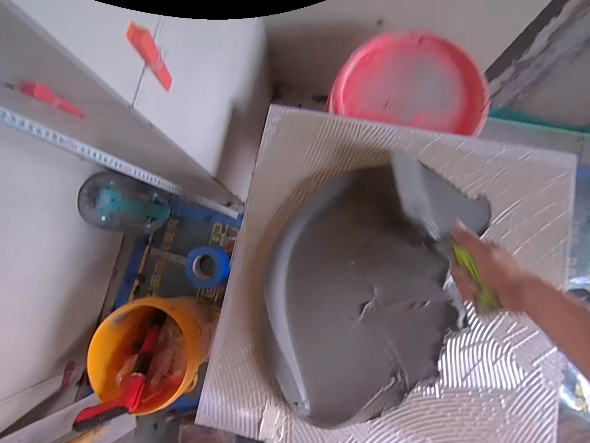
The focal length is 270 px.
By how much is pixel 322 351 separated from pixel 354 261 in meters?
0.168

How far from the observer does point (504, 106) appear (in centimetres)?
81.7

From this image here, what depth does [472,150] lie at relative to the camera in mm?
512

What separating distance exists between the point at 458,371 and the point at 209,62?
711mm

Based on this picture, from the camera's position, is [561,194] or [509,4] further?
[509,4]

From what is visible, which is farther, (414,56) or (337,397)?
(414,56)

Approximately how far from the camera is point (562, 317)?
0.302 metres

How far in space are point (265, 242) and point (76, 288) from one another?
2.179ft

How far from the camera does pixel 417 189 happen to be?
48.0 cm

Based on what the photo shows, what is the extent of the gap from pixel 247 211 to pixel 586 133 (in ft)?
3.537

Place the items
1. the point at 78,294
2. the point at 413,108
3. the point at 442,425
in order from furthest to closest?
the point at 78,294, the point at 413,108, the point at 442,425

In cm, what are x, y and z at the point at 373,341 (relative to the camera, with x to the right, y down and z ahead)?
(14.0, 21.4, 47.2)

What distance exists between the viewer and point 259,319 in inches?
19.28

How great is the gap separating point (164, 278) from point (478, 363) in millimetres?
862

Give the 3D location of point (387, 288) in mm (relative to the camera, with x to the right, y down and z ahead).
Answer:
(166, 120, 477)

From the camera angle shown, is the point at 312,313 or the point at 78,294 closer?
the point at 312,313

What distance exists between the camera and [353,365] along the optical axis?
1.532ft

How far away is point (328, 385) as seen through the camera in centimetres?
46.0

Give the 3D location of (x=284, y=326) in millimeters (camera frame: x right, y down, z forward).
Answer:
(-19, 185, 471)

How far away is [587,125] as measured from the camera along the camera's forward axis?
2.753 feet

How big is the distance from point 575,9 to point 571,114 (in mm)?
368

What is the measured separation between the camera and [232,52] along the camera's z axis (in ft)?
1.819

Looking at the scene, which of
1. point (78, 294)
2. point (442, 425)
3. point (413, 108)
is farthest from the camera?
point (78, 294)
